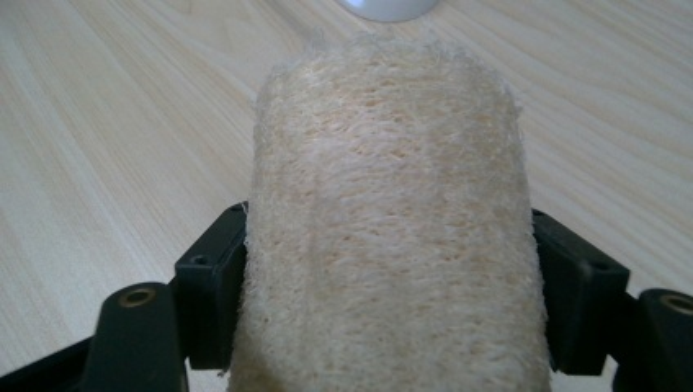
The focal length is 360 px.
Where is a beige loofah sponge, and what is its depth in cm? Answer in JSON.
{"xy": [393, 221], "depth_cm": 6.3}
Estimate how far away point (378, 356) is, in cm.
5.8
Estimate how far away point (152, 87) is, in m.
0.187
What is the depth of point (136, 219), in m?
0.158
